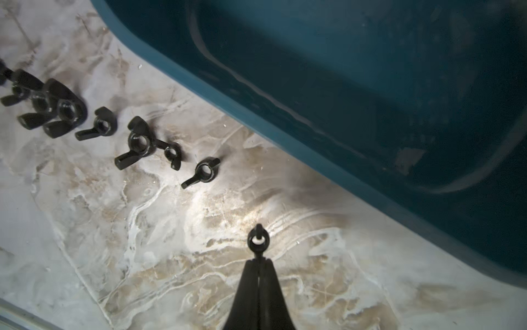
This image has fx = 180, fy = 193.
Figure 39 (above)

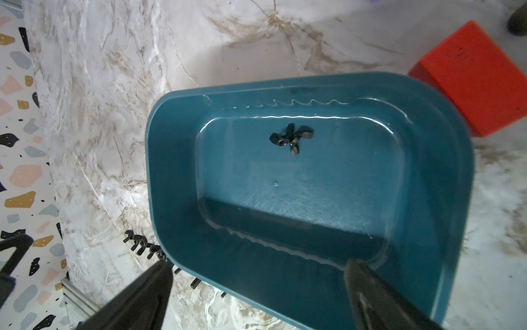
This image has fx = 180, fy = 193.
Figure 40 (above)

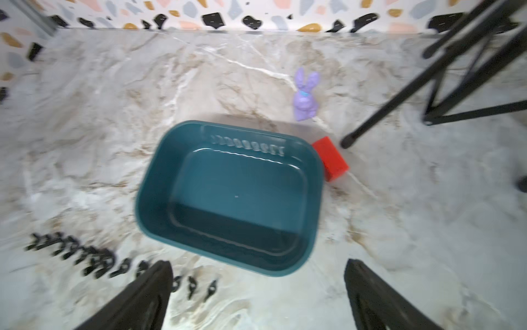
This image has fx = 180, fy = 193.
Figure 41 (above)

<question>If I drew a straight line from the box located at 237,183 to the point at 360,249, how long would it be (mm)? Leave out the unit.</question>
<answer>202</answer>
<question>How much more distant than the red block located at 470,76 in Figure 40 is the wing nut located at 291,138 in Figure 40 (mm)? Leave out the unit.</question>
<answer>74</answer>
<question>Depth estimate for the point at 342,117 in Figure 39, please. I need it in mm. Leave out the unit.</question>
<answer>122</answer>
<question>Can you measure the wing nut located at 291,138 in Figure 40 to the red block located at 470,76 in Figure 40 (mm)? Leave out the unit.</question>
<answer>120</answer>
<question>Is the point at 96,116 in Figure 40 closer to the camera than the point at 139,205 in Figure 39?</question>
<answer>No</answer>
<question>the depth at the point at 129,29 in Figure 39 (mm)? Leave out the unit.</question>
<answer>66</answer>
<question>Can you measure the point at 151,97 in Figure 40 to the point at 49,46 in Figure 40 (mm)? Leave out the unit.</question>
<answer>359</answer>
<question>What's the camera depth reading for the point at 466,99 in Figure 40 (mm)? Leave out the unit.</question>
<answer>109</answer>
